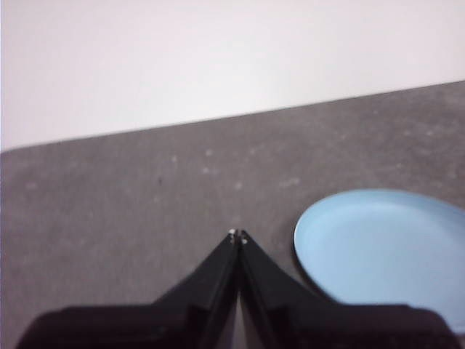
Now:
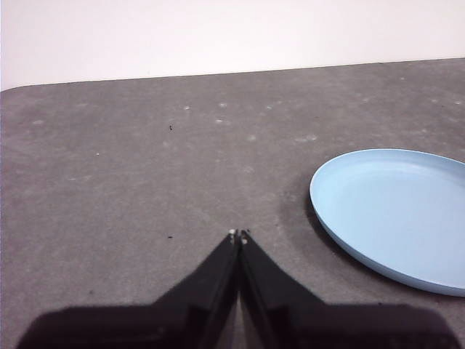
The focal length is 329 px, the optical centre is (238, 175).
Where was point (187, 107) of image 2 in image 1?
[174, 158]
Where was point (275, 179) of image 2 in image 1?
[261, 227]
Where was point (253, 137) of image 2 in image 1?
[240, 185]
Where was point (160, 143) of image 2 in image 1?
[150, 198]
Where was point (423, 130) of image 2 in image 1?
[398, 165]
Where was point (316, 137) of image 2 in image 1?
[298, 179]
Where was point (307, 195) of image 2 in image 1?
[293, 241]
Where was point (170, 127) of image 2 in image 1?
[159, 181]
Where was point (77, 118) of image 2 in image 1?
[69, 178]
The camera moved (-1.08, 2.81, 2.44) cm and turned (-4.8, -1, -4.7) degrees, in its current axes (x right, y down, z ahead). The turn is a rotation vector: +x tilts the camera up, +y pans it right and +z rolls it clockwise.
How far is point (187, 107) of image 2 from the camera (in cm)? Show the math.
Same point in image 1: (174, 158)
Lens distortion: small
With the camera's turn undone = (174, 158) rotated by (4.8, 1, 4.7) degrees = (182, 125)
Parallax in y = 125 − 107 = 18 px
Pixels from centre = 125 − 175 = -50 px
Depth = (focal length × move down − pixels from centre × move ahead) / parallax = (329 × 2.81 − (-50) × 2.44) / 18 = (924.49 − (-122)) / 18 = 1046.49 / 18 = 58.1 cm
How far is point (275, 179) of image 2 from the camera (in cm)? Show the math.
Same point in image 1: (261, 227)
Lens distortion: small
With the camera's turn undone = (261, 227) rotated by (4.8, 1, 4.7) degrees = (263, 201)
Parallax in y = 201 − 179 = 22 px
Pixels from centre = 201 − 175 = 26 px
Depth = (focal length × move down − pixels from centre × move ahead) / parallax = (329 × 2.81 − 26 × 2.44) / 22 = (924.49 − 63.44) / 22 = 861.05 / 22 = 39.1 cm
